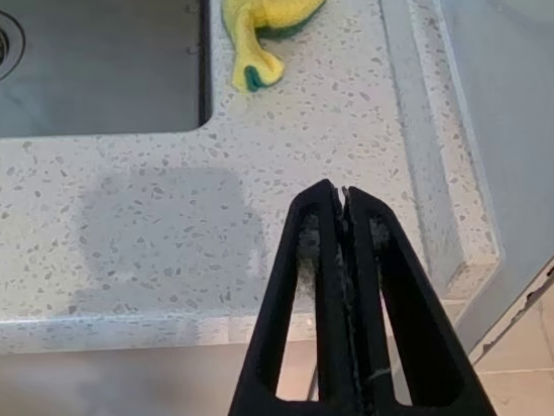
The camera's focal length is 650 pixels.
Which is nearest the camera out of the point at (449, 289) and the point at (88, 61)?
Options: the point at (88, 61) | the point at (449, 289)
Answer:
the point at (449, 289)
Find the depth of the point at (89, 372).
Options: 86 mm | 173 mm | 347 mm | 43 mm
Answer:
347 mm
Compared with the point at (435, 87), is the point at (117, 399) closer to the camera?
Options: No | Yes
Answer:
No
How far would I have to move to get from the point at (363, 106) to the point at (89, 372) in a straight line?
Options: 1088 mm | 360 mm | 626 mm | 207 mm
Answer:
207 mm
does the point at (439, 29) exceed 150 mm in distance from the camera
Options: Yes | No
Answer:
Yes
